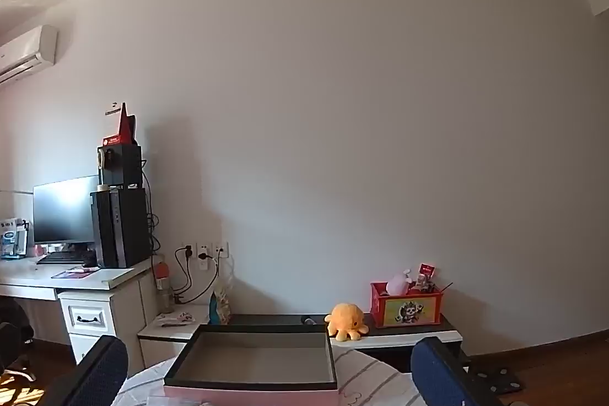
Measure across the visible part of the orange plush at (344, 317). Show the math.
Actual size ≈ 15.9 cm
Opposite edges: (341, 303), (350, 338)
Size in the image = √((350 - 341)² + (338 - 303)²) = 36 px
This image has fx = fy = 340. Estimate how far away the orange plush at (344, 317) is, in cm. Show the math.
Depth = focal length × actual size / size in the image = 340 × 15.9 / 36 = 150.2 cm
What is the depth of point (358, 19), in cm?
149.6
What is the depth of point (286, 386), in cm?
48.4
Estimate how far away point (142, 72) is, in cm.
167.0
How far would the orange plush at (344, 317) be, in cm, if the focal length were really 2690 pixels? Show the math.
Depth = focal length × actual size / size in the image = 2690 × 15.9 / 36 = 1188.1 cm
